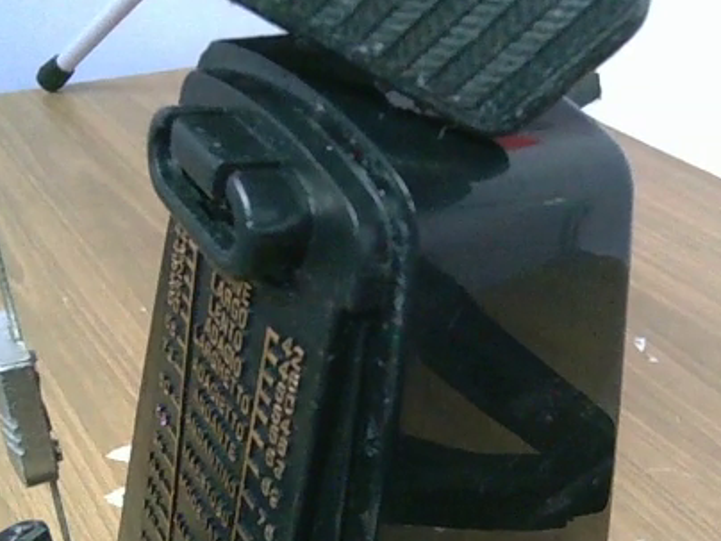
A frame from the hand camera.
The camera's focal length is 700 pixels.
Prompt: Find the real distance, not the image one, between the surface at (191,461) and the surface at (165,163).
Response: 0.037 metres

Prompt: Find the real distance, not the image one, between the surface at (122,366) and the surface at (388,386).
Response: 0.281 metres

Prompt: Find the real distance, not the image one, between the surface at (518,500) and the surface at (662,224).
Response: 0.461 metres

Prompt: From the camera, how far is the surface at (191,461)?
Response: 0.083 metres

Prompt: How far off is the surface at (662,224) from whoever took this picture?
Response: 0.480 metres

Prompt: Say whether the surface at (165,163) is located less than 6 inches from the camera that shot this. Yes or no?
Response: yes

